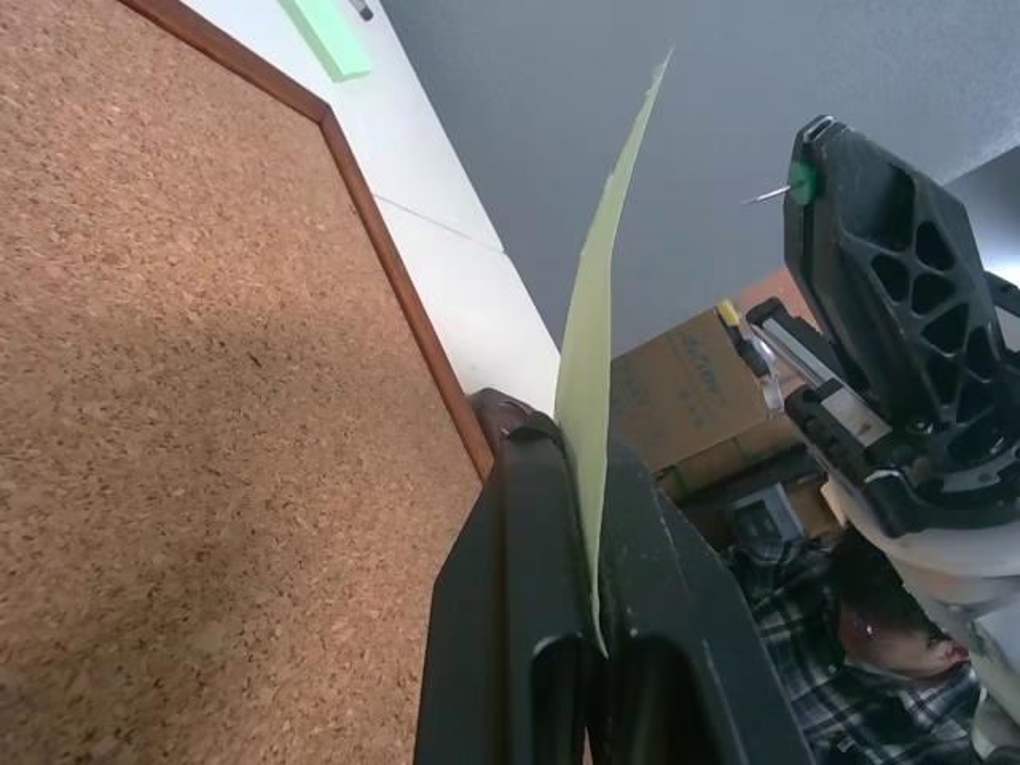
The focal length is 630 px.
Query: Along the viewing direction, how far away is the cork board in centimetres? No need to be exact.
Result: 14
